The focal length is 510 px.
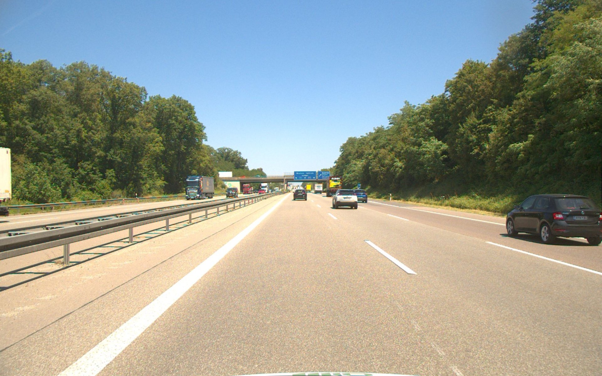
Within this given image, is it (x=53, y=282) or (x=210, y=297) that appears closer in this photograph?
(x=210, y=297)

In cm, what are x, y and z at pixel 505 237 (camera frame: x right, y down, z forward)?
(660, 166, 1672)

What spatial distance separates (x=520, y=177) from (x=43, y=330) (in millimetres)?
40107

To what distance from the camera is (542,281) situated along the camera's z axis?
865 centimetres

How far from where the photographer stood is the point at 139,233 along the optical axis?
54.9 ft

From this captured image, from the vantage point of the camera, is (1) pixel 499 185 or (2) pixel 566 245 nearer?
(2) pixel 566 245

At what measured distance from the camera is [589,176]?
3139 cm

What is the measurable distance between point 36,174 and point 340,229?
174 feet

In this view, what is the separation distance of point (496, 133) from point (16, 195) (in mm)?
37512

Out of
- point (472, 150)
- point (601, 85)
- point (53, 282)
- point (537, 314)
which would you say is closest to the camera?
point (537, 314)

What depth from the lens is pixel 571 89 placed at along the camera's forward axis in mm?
30319

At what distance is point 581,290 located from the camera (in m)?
7.93

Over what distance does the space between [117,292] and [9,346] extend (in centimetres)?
256

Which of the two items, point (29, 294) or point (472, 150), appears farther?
point (472, 150)

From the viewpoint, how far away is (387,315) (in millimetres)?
6156

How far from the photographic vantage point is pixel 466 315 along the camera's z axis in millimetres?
6241

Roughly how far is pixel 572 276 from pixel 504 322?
13.9ft

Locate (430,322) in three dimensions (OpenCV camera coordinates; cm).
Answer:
(145, 152, 590)

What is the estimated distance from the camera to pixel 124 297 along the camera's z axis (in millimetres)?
7058

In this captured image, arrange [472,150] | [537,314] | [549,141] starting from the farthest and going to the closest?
[472,150], [549,141], [537,314]

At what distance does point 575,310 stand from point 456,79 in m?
55.9

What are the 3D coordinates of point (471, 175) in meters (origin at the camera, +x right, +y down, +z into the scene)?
(17.09, -0.95, 52.26)

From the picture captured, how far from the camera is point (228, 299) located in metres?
7.05
